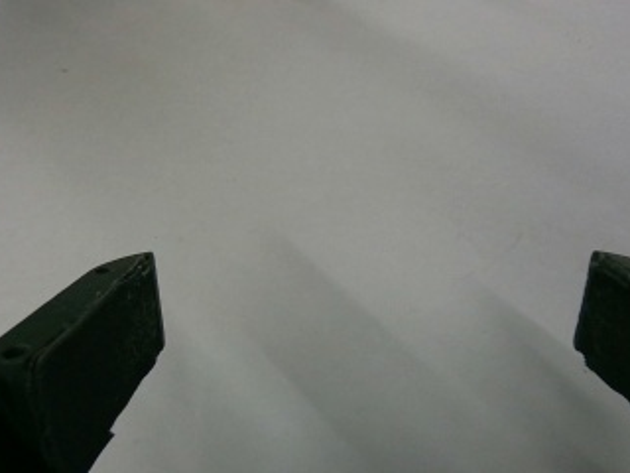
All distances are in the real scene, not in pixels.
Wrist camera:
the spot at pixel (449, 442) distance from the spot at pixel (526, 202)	75 mm
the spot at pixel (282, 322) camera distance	126 mm
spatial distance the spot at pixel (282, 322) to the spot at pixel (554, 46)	143 mm
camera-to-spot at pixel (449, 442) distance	106 mm
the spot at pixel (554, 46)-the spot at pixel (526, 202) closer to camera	The spot at pixel (526, 202)
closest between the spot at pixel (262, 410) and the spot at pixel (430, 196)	The spot at pixel (262, 410)
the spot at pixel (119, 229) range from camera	150 mm
